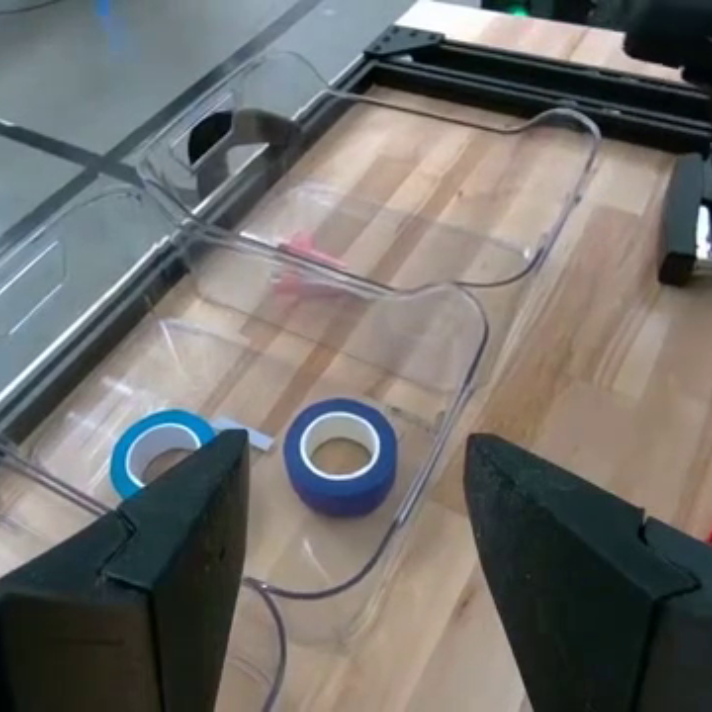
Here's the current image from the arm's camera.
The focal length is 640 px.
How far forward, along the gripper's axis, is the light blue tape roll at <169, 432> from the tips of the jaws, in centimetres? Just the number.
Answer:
23.8
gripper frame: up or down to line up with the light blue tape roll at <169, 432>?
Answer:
down
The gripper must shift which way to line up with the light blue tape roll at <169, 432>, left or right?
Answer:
left
